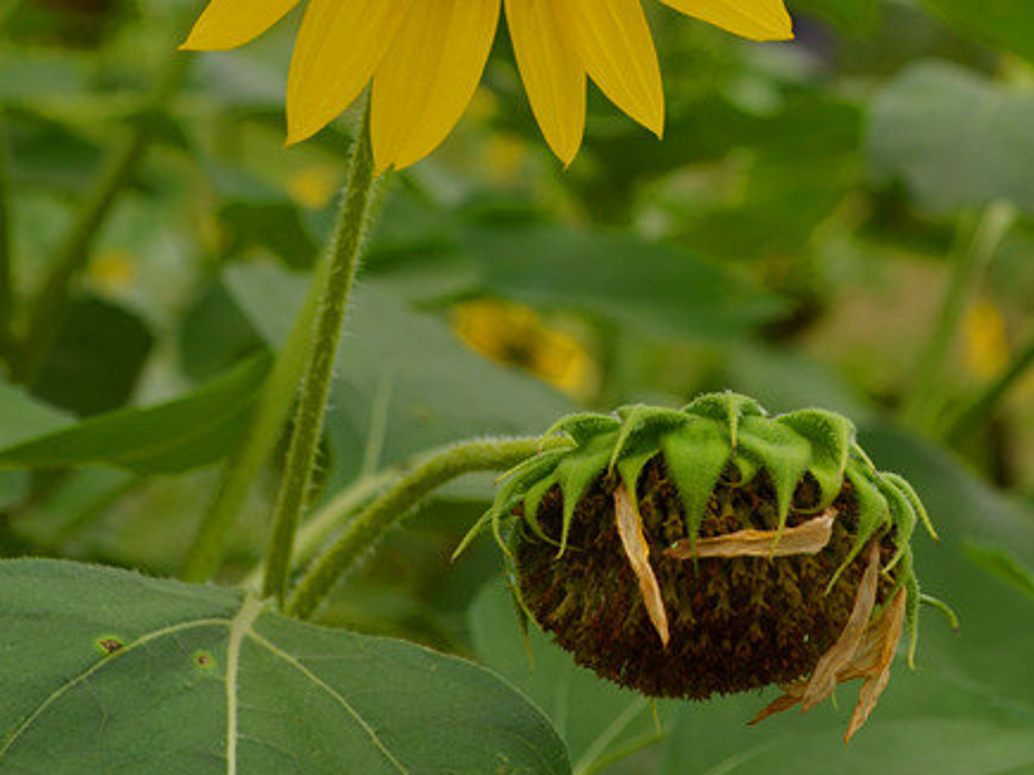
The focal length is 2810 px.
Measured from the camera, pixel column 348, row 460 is 0.59 meters away.
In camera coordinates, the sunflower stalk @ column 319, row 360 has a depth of 0.47 meters.
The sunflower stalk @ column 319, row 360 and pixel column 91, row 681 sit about 0.06 meters from each other.
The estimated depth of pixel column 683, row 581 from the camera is 0.42 meters.
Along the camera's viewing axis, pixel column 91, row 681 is 0.44 meters out.
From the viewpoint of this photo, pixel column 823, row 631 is 0.43 meters away.
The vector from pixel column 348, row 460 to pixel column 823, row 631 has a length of 0.18 meters.
